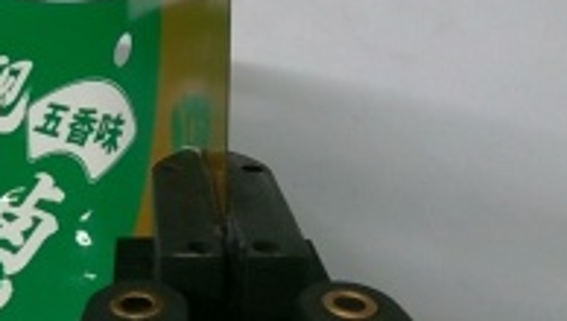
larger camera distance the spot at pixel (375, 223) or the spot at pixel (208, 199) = The spot at pixel (375, 223)
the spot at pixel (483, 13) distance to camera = 17.5 cm
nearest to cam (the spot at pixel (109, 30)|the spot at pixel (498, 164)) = The spot at pixel (498, 164)
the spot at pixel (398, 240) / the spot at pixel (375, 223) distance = 0.6 cm
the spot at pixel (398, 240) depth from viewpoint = 14.3 cm
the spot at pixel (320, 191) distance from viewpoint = 15.3 cm
